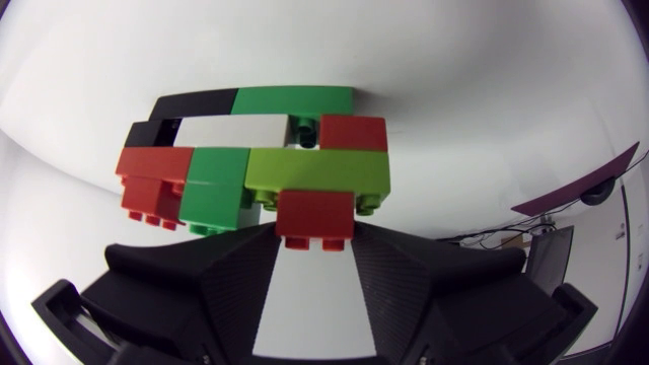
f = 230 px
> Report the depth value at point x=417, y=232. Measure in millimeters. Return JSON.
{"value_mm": 494}
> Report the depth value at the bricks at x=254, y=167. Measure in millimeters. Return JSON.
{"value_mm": 129}
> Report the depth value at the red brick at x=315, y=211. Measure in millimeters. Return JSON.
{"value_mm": 123}
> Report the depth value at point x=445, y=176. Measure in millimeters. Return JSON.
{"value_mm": 210}
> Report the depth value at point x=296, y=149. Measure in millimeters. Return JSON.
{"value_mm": 131}
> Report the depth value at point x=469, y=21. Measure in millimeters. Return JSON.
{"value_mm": 69}
